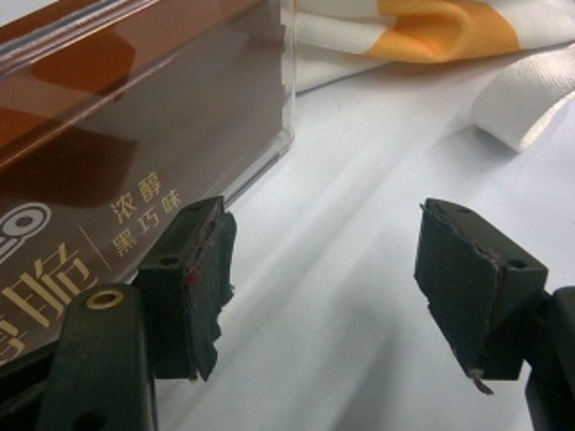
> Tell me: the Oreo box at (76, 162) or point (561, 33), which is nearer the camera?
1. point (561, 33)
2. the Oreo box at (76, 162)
2.
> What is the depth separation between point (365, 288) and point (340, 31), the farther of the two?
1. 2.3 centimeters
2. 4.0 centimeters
2.
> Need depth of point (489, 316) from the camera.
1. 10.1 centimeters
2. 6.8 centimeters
2.
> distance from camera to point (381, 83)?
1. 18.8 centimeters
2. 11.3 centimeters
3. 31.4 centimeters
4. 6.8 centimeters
1.
